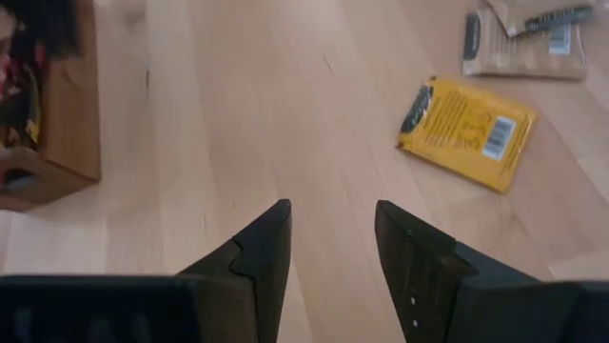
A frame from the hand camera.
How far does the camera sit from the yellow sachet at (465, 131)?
20.7 cm.
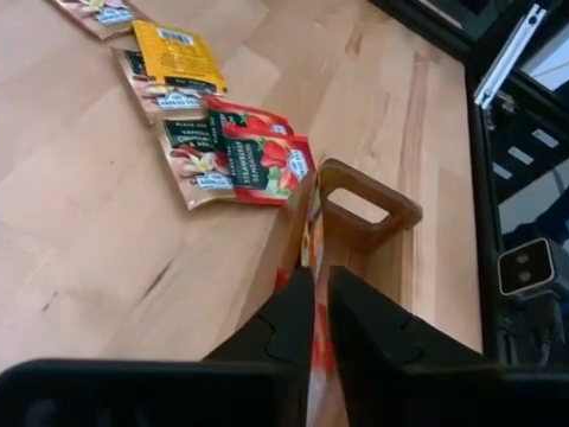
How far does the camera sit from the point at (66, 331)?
17.3 cm.
